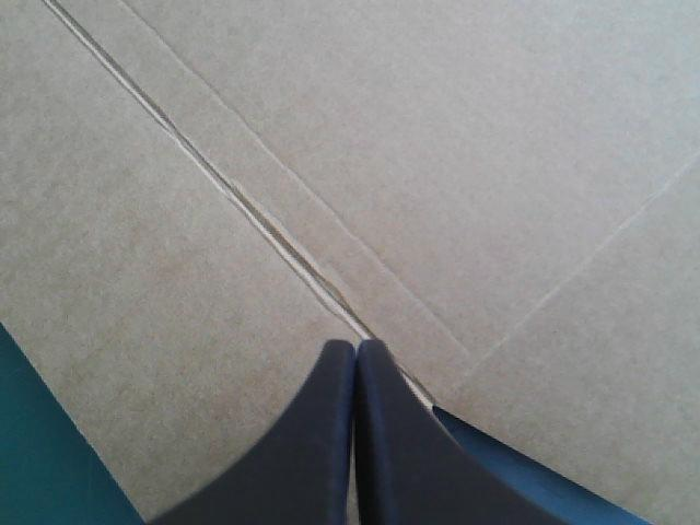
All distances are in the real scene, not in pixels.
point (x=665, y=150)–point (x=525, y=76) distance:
0.069 meters
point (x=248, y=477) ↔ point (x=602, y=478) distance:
0.188 meters
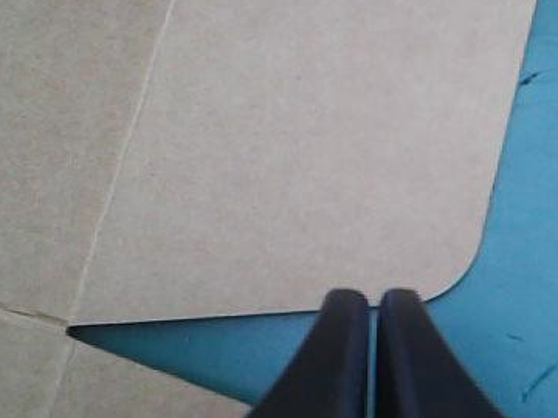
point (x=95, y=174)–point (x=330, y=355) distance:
0.110 meters
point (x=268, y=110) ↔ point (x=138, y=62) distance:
0.036 meters
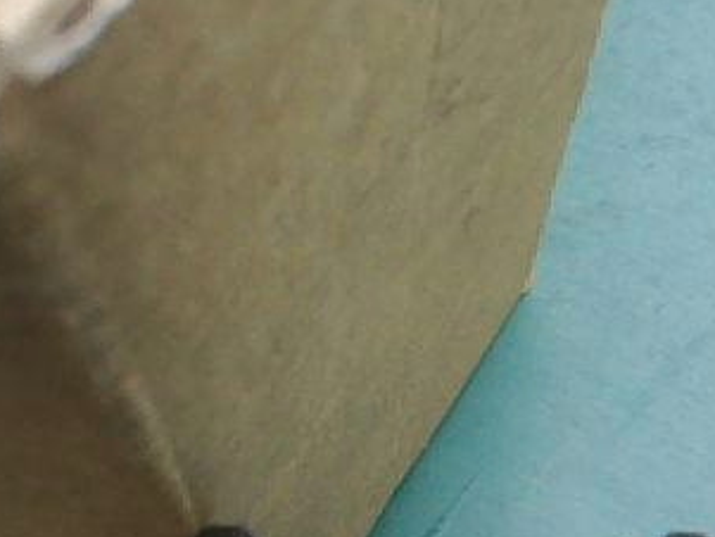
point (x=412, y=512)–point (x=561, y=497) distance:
0.030 meters
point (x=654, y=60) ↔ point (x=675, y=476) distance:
0.095 meters
